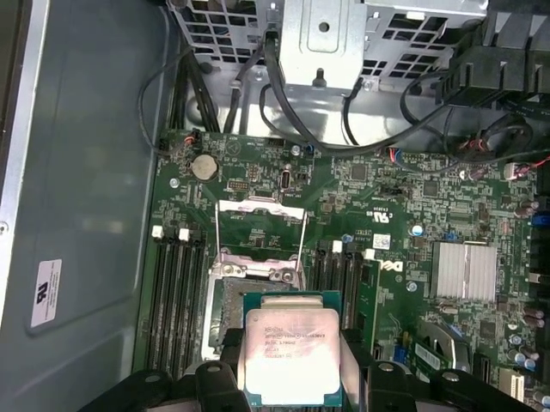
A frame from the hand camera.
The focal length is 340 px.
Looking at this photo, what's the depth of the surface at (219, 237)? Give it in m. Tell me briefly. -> 0.266 metres.
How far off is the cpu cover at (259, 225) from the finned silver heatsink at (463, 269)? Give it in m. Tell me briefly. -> roughly 0.158 metres
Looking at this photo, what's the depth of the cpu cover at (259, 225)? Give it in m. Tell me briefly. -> Maybe 0.271 metres.
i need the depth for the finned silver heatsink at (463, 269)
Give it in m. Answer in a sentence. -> The camera is 0.255 metres from the finned silver heatsink at (463, 269).
